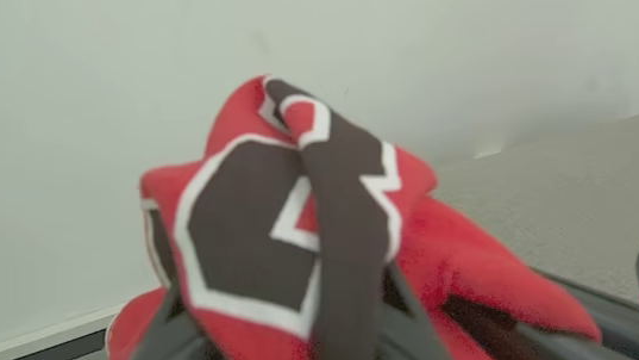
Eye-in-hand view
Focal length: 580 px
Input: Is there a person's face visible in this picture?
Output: No, there is no face in view.
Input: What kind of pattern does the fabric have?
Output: It has bold angular dark shapes edged in white on a red background.
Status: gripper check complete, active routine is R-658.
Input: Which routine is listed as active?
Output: The active routine is R-658.
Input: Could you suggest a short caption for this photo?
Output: Bunched red patterned fabric up close
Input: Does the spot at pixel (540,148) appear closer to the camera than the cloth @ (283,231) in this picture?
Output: no
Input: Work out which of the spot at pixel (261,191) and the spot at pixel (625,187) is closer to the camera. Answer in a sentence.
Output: Pretty sure it's the spot at pixel (261,191).
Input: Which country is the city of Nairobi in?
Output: Kenya
